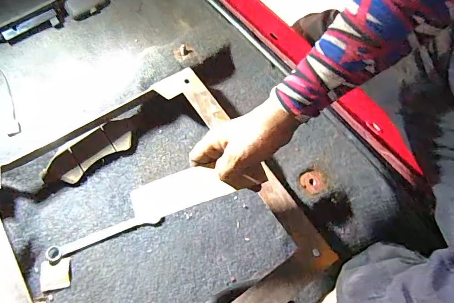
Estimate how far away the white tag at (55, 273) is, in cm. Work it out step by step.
Opposite edges: (46, 260), (46, 293)
True span: about 4.7 cm
Apparent span = 293 - 260 = 33 px
Focal length: about 330 px
Distance = focal length * true span / apparent span = 330 * 4.7 / 33 = 47.0 cm
